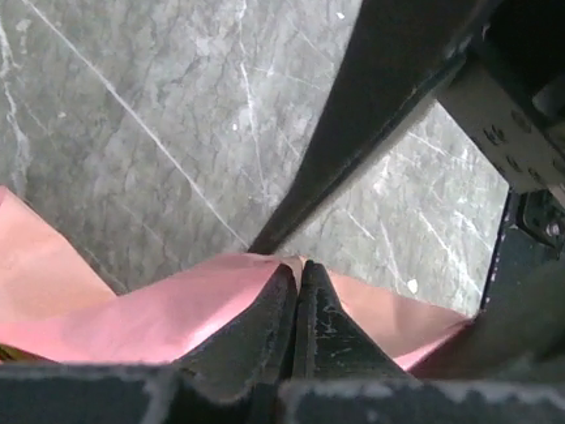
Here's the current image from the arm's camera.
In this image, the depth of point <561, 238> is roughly 502 millimeters.
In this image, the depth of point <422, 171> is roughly 454 millimeters.
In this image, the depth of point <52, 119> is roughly 334 millimeters.
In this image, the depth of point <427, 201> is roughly 452 millimeters.
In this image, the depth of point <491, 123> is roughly 145 millimeters.
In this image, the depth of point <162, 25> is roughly 371 millimeters.
